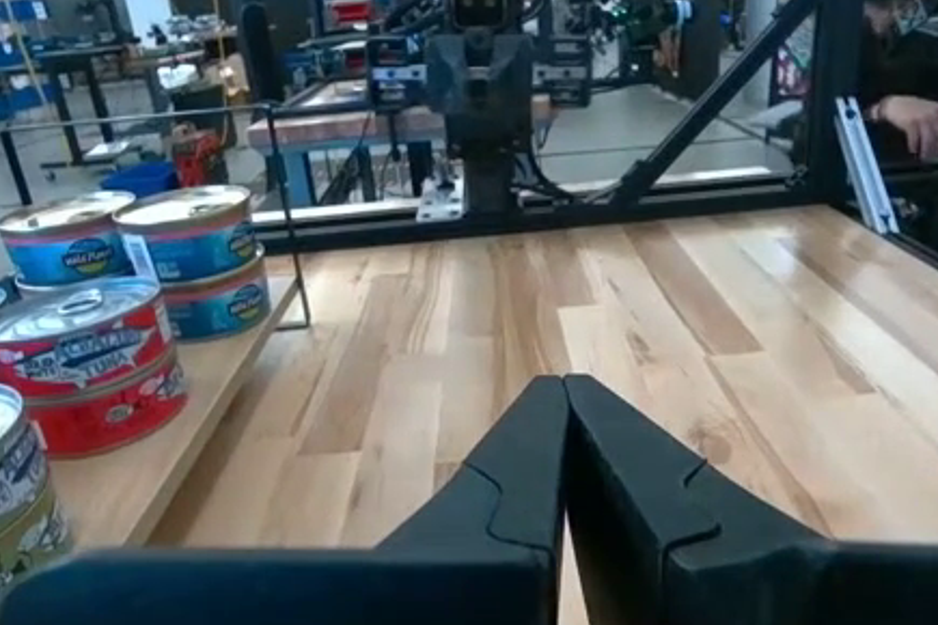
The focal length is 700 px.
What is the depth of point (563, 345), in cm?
50.7
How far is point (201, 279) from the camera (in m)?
0.44
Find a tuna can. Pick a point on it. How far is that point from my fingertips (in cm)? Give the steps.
Where the fingertips would meet: at (569, 411), depth ~ 11.0 cm
Tuna can: at (186, 227), depth ~ 43.1 cm
Ahead = object depth - fingertip depth = 43.1 - 11.0 = 32.1 cm
Right of the fingertips ~ -20.7 cm
Down from the fingertips ~ -5.7 cm
Distance = sqrt(ahead**2 + right**2 + down**2) = sqrt(32.1**2 + (-20.7)**2 + (-5.7)**2) = 38.6 cm
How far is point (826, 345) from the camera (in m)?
0.47
